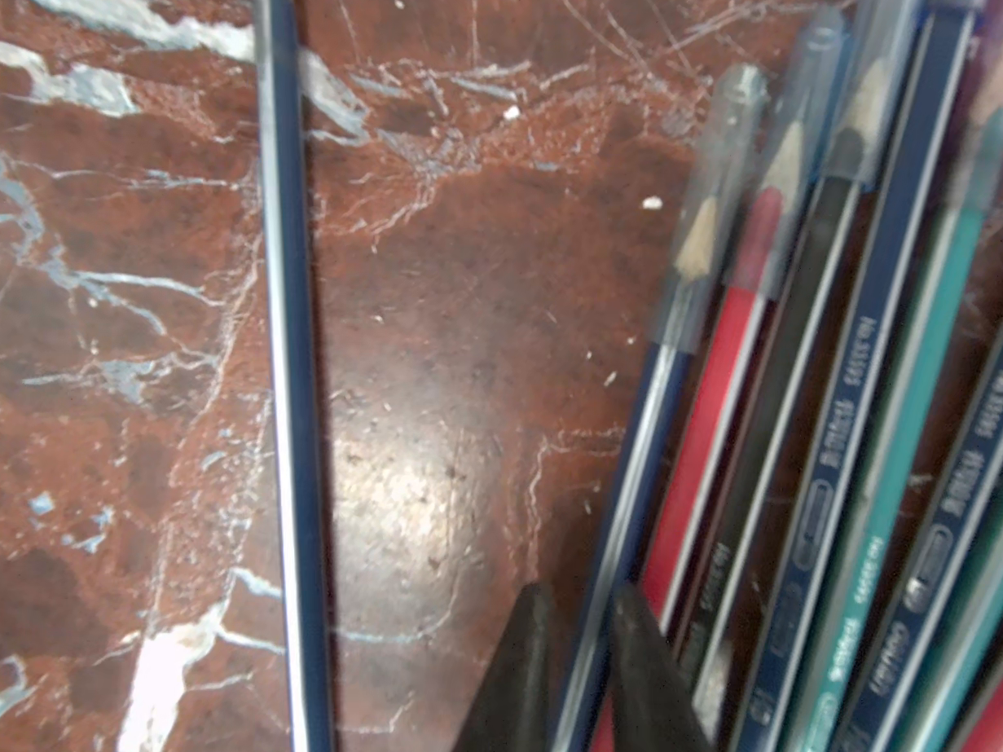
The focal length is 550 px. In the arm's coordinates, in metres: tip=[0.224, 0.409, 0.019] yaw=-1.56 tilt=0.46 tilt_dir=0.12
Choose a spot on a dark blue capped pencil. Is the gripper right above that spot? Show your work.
Dark blue capped pencil: at (647, 445)
Going straight down, the gripper lands at: (582, 589)
Offset right in the picture: about 0.011 m
Offset up in the picture: about 0.026 m
Picture right, in the arm's axes = (cos(yaw), sin(yaw)) = (cos(-1.56), sin(-1.56)) = (0.011, -1.000)
Picture up, in the arm's axes = (-sin(yaw), cos(yaw)) = (1.000, 0.011)
Move = offset right * picture right + offset up * picture up = 0.011 * (0.011, -1.000) + 0.026 * (1.000, 0.011) = (0.026, -0.011) m
Target = tip + move = (0.224, 0.409) + (0.026, -0.011) = (0.250, 0.398) m
Distance to move = sqrt(0.026^2 + (-0.011)^2) = 0.028 m
Lined up (within 0.02 m)? 0.028 >= 0.02, so no
